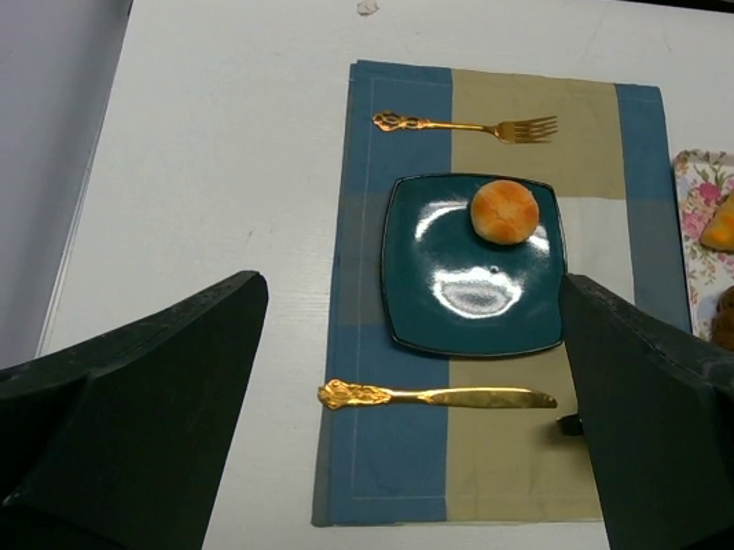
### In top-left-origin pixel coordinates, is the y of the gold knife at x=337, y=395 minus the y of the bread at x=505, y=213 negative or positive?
positive

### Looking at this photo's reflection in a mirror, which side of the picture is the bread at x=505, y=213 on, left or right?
left

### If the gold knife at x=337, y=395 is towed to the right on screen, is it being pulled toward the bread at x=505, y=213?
yes

